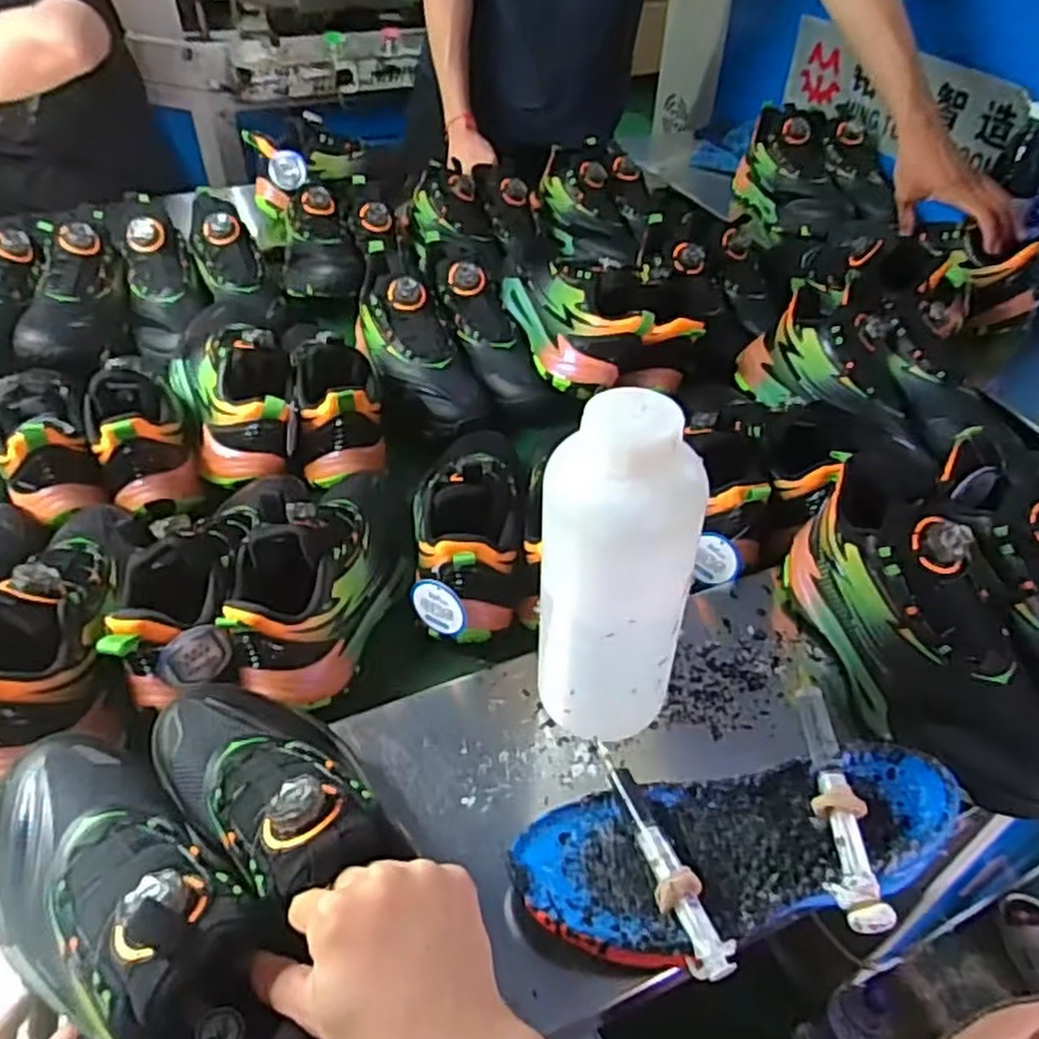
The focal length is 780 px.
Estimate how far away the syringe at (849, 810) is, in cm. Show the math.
Edge pixels: (800, 688), (871, 935)
True size across the line of sight ≈ 15.6 cm
Size in the image = √((871 - 800)² + (935 - 688)²) = 257 px
Distance from the camera = focal length · true size / size in the image = 780 · 15.6 / 257 = 47.3 cm
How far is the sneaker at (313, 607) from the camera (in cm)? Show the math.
Edge pixels: (300, 482), (300, 710)
True size across the line of sight ≈ 17.9 cm
Size in the image = 710 - 482 = 228 px
Distance from the camera = focal length · true size / size in the image = 780 · 17.9 / 228 = 61.2 cm
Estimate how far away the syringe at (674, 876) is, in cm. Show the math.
Edge pixels: (607, 744), (721, 980)
True size across the line of sight ≈ 15.5 cm
Size in the image = √((721 - 607)² + (980 - 744)²) = 262 px
Distance from the camera = focal length · true size / size in the image = 780 · 15.5 / 262 = 46.1 cm
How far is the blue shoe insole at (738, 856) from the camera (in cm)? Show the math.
Edge pixels: (514, 890), (968, 811)
True size across the line of sight ≈ 27.6 cm
Size in the image = √((968 - 514)² + (890 - 811)²) = 461 px
Distance from the camera = focal length · true size / size in the image = 780 · 27.6 / 461 = 46.7 cm
